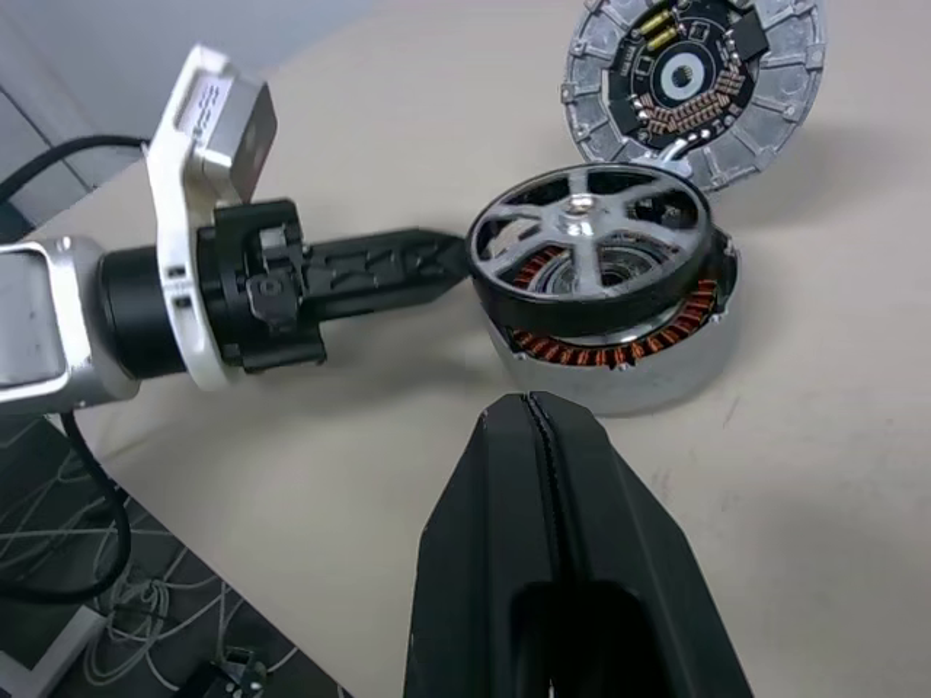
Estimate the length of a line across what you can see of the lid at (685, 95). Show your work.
Real size ≈ 9.1 cm
Endpoints: (562, 95), (815, 95)
Apparent size = 815 − 562 = 253 px
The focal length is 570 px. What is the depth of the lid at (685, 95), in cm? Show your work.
Distance from the camera = focal length × real size / apparent size = 570 × 9.1 / 253 = 20.5 cm
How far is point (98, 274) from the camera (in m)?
0.185
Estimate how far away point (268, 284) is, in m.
0.187
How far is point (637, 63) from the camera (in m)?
0.218
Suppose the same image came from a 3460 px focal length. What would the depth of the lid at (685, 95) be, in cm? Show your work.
Distance from the camera = focal length × real size / apparent size = 3460 × 9.1 / 253 = 124.5 cm
